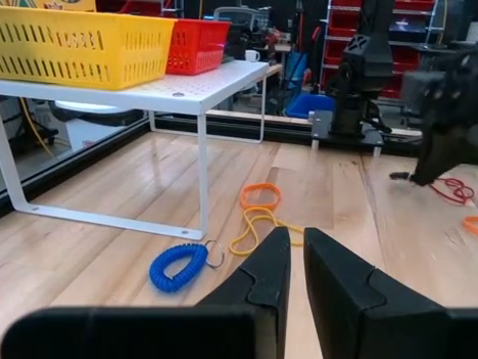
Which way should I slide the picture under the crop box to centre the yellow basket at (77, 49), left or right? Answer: Right.
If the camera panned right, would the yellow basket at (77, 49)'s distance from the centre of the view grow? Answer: Yes.
